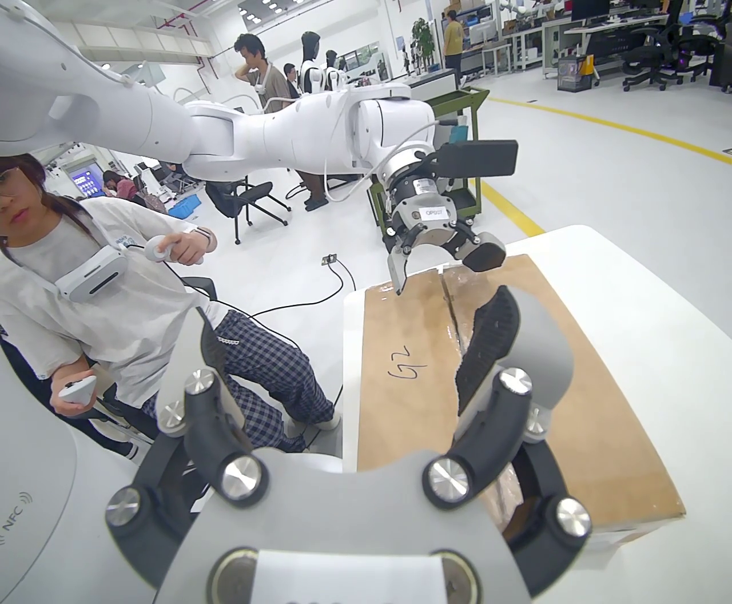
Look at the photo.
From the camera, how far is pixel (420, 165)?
31 cm
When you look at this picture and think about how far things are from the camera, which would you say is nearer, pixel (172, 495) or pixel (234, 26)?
Pixel (172, 495)
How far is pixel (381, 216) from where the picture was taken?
186 cm
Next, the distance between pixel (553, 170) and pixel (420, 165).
225 cm
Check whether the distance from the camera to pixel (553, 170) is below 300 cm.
Yep
